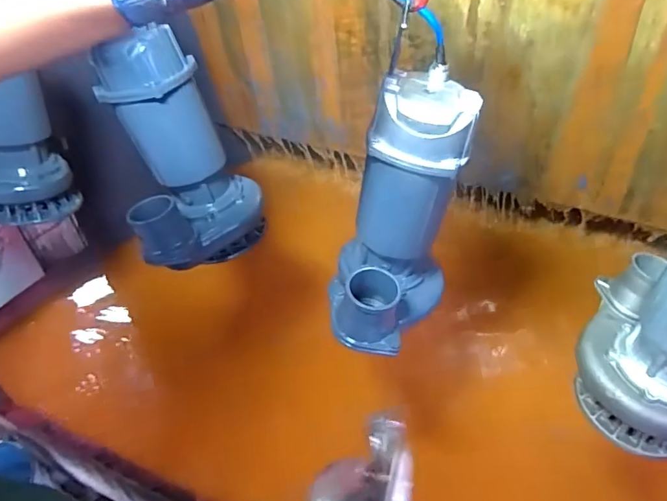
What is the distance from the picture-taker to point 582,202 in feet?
4.362

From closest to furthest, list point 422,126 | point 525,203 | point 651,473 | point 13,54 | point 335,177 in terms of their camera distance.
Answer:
point 13,54 < point 422,126 < point 651,473 < point 525,203 < point 335,177

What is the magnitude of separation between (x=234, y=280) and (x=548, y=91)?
46.64 inches

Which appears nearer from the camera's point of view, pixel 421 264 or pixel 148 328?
pixel 421 264

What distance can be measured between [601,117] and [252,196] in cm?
89.7

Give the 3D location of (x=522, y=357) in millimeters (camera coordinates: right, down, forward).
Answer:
(522, 292, 1260)

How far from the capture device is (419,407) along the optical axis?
1214 millimetres

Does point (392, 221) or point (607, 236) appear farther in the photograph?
point (607, 236)

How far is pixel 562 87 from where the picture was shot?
45.34 inches

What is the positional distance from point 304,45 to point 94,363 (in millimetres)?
1066

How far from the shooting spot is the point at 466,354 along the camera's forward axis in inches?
51.09

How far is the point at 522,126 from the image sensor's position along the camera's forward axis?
124.4 centimetres

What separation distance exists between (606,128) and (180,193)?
1.034 meters

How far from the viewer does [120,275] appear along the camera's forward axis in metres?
1.723

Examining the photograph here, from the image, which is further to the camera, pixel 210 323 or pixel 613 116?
pixel 210 323

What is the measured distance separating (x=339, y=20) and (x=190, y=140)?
0.728 metres

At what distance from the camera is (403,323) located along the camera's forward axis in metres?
0.697

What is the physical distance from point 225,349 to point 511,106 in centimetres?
119.2

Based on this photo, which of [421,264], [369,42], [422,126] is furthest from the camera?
[369,42]

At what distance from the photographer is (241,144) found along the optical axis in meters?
1.976

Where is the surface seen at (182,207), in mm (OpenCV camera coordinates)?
(-253, -74, 862)

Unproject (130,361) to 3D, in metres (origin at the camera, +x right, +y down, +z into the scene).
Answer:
(-0.542, 0.300, 1.393)

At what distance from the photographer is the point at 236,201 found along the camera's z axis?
884mm
